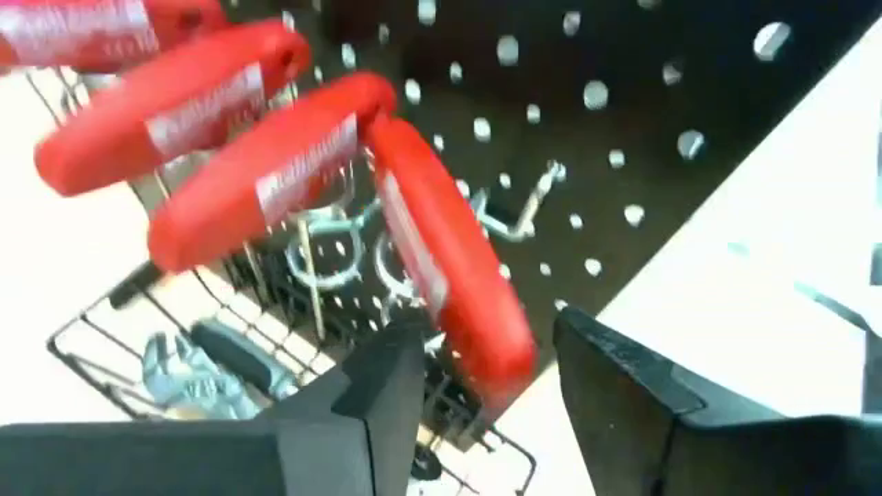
Suppose the red handle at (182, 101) is dragged straight away from the red key at (445, 250). Which way does it move in the camera's view, right or left?
Left.
Which way would a fan aimed from the red handle at the red key at (445, 250) push the air, right or left as seen by the camera?
Right.
If the photo were rotated 90 degrees clockwise, which would be further left: the red key at (445, 250) or the red handle?
The red key.
